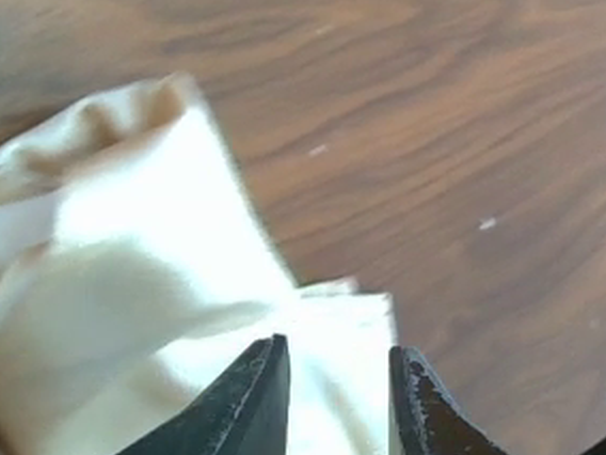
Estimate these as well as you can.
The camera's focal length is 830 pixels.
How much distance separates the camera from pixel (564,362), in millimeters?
393 mm
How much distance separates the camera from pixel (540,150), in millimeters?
364 mm
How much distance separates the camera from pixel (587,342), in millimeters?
411 mm
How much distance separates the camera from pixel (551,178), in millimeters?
373 mm
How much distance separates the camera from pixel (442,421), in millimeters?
102 mm
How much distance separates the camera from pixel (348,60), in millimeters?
267 mm
